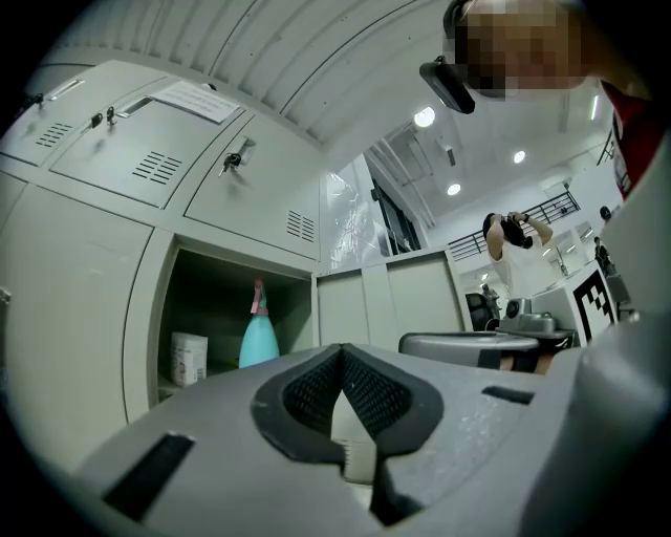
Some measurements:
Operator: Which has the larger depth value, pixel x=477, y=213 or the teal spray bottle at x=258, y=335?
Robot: pixel x=477, y=213
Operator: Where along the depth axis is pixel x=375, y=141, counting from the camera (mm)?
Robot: 1115 millimetres
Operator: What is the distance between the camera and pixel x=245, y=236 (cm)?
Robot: 23.8 centimetres
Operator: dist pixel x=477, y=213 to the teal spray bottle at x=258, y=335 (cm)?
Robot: 686.7 centimetres
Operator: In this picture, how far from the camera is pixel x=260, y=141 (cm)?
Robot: 32.2 centimetres
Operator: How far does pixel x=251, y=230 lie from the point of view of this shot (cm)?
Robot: 24.7 centimetres
